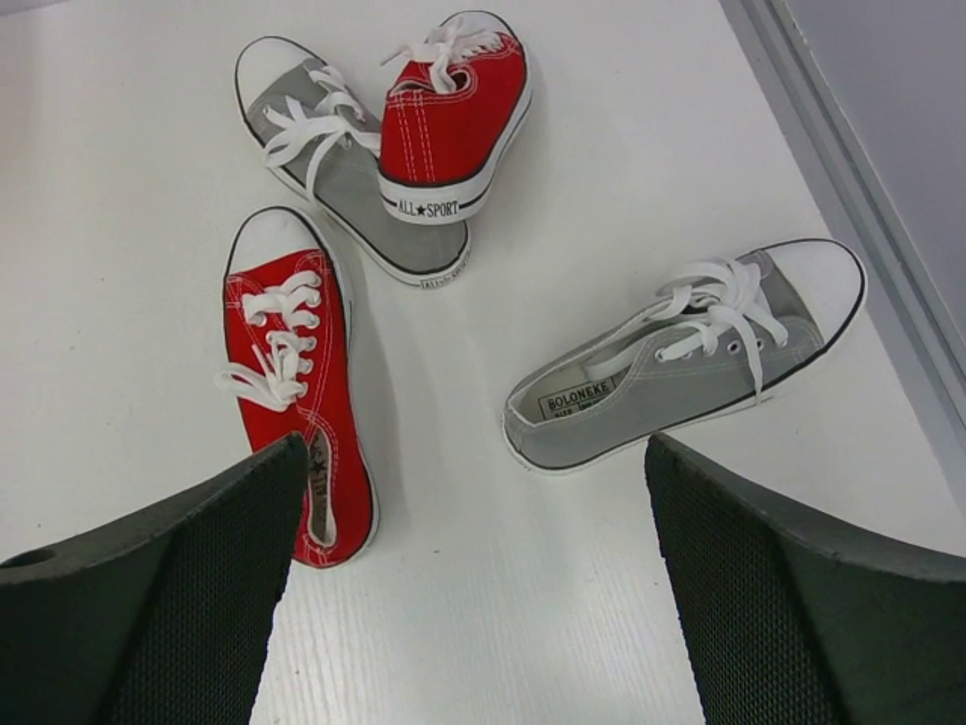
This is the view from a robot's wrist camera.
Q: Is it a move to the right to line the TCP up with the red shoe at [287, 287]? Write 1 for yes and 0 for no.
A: 0
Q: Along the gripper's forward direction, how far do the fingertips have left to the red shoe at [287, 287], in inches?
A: 8.1 inches in the pointing direction.
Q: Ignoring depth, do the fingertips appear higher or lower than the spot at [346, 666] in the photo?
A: In the photo, the fingertips appear higher than the spot at [346, 666].
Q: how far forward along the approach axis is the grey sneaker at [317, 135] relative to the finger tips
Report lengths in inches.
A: Looks like 11.7 inches.
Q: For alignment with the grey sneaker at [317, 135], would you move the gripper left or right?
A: Hmm, left.
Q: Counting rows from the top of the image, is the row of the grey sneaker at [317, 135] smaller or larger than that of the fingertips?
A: The row number is smaller for the grey sneaker at [317, 135].
